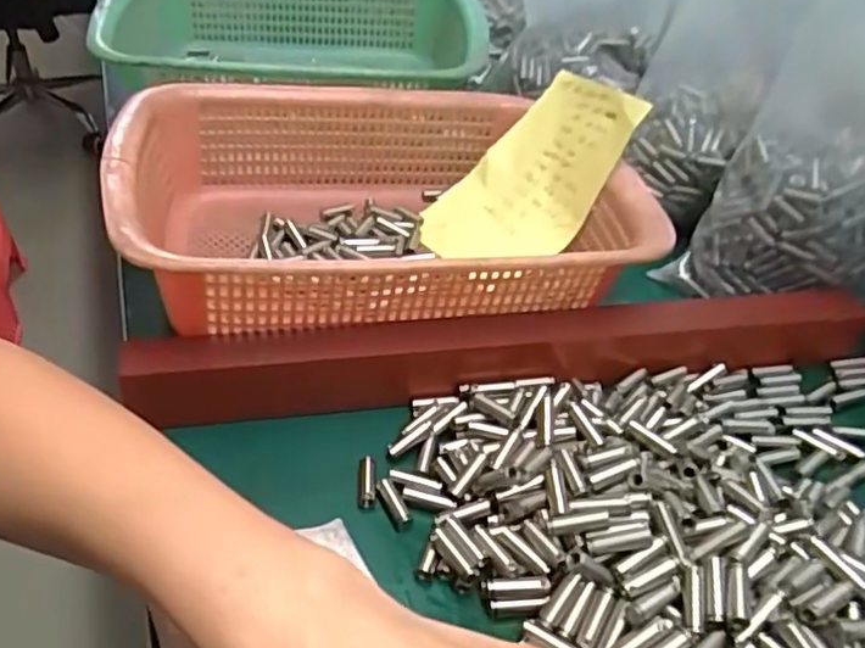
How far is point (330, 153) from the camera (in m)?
0.397
